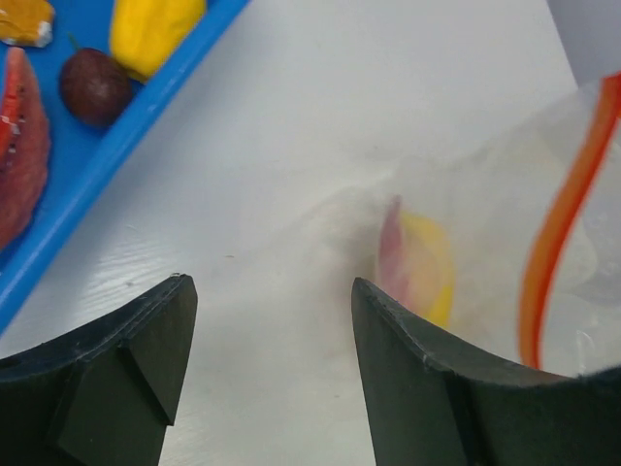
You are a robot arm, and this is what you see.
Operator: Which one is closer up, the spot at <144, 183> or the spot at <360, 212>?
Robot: the spot at <144, 183>
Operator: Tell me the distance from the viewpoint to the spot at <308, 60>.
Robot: 467 mm
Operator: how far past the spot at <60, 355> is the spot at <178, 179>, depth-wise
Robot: 306 mm
